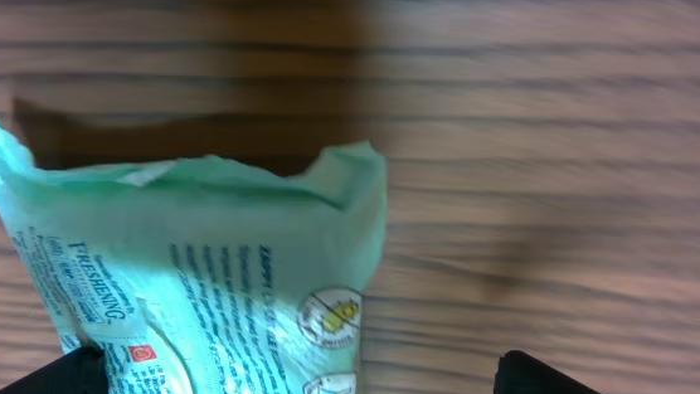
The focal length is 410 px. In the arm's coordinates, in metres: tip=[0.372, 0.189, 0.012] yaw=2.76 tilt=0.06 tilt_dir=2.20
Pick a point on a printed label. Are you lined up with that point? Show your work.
Printed label: at (329, 316)
Going straight down, the gripper lands at: (303, 369)
Gap right in the image ≈ 0.005 m
Gap up in the image ≈ 0.020 m
Image right, in the arm's axes = (cos(yaw), sin(yaw)) = (cos(2.76), sin(2.76)) = (-0.928, 0.372)
Image up, in the arm's axes = (-sin(yaw), cos(yaw)) = (-0.372, -0.928)
Move = gap right * image right + gap up * image up = 0.005 * (-0.928, 0.372) + 0.020 * (-0.372, -0.928) = (-0.012, -0.017) m
Goal = tip + move = (0.372, 0.189) + (-0.012, -0.017) = (0.360, 0.172) m
Distance to move = sqrt((-0.012)^2 + (-0.017)^2) = 0.021 m
Lined up (within 0.02 m)? 0.021 >= 0.02, so no
